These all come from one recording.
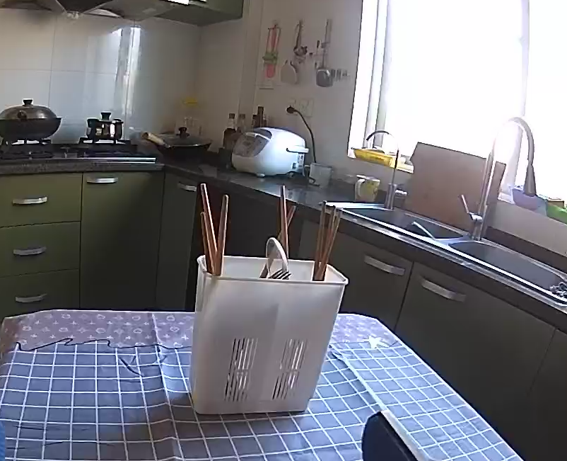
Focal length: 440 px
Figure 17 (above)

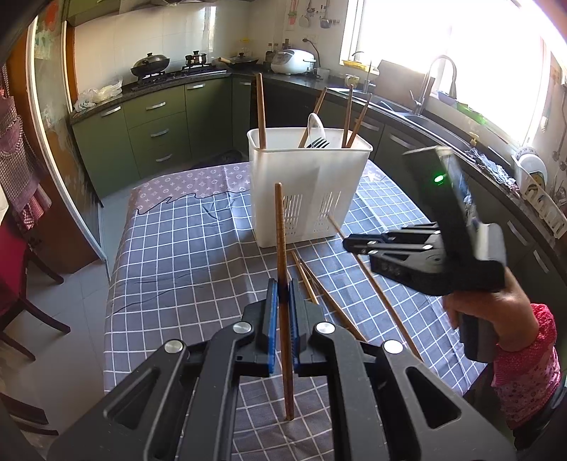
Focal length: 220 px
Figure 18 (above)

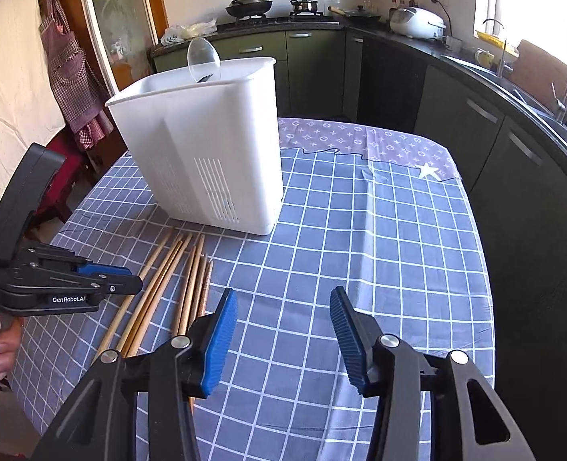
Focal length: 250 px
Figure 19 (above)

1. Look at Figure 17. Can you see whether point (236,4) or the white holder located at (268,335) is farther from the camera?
I think point (236,4).
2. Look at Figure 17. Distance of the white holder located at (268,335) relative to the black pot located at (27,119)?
Just about 1.70m.
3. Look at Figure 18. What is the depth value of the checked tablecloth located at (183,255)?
Somewhere near 0.30m.
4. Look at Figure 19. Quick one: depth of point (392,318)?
It's about 0.19m away.
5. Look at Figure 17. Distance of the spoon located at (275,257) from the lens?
It's about 0.45m away.
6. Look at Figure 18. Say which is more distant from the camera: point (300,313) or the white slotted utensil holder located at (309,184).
The white slotted utensil holder located at (309,184) lies farther out.
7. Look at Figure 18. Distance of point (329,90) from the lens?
The depth is 0.94m.
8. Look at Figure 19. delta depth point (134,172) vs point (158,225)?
Point (134,172) sits 0.08m further back.
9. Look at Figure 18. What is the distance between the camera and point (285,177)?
It's 0.23m away.
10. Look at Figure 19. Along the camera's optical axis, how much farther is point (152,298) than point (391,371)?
Point (152,298) is farther by 0.15m.
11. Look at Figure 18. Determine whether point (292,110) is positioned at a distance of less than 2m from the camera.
Yes
